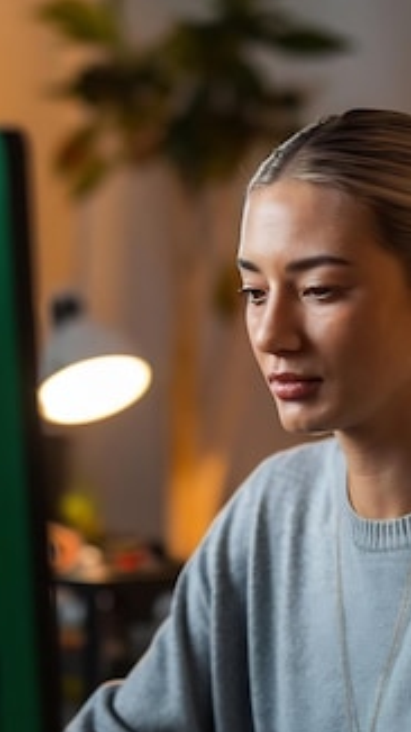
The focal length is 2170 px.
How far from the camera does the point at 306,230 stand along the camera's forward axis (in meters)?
1.83

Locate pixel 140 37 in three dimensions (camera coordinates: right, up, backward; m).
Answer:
(-0.17, 0.84, -5.59)

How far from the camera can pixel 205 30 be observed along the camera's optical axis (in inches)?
200

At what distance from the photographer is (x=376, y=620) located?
1.91m

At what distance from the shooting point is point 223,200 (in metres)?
5.24

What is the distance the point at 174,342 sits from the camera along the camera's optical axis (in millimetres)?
5336

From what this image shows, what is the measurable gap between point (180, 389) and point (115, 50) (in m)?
0.86

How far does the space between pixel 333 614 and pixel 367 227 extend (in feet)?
1.18

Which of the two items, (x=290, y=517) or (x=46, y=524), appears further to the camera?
(x=290, y=517)

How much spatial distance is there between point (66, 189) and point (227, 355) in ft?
2.35

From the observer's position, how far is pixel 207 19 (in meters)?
5.33

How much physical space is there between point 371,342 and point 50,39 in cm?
406

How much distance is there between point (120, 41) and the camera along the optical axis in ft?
17.6

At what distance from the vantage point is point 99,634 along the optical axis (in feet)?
14.3

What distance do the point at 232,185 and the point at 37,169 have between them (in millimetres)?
763

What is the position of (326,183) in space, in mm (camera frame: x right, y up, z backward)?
(103, 154, -1849)

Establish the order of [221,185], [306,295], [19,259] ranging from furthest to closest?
[221,185] > [306,295] > [19,259]

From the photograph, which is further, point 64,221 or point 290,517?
point 64,221

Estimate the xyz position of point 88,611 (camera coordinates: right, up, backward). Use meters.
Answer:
(-0.24, -0.50, -4.36)

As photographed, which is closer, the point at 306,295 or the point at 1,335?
the point at 1,335

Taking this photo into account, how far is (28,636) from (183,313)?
13.3 ft

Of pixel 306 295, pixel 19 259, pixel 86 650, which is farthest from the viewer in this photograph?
pixel 86 650

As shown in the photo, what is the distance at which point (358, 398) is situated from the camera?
71.9 inches
